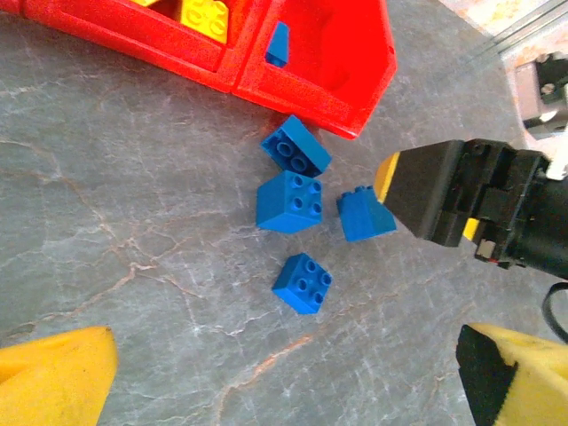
Range to the yellow plastic lego brick at 206,17? -> I'd say 9.0 inches.
How wide is the blue plastic brick at 303,284, so I know how far to open the claw? -> Around 1.5 inches across.
Depth to the blue plastic brick at 303,284, please. -> I'd say 9.6 inches.
